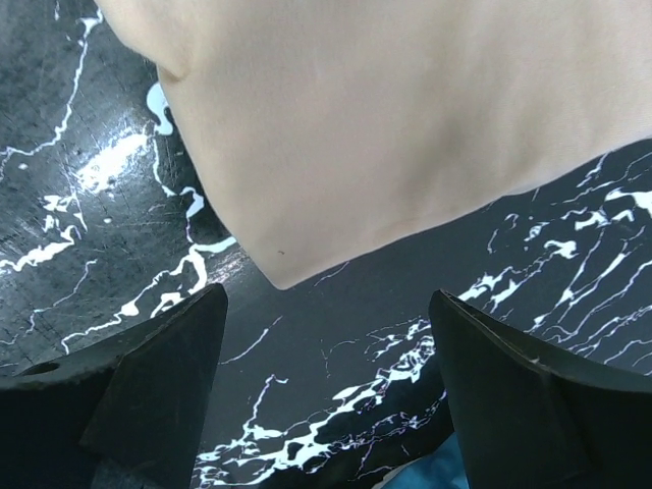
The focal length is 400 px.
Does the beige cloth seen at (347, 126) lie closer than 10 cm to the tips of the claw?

yes

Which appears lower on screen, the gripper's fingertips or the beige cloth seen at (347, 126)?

the gripper's fingertips

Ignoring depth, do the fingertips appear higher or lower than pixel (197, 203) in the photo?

lower

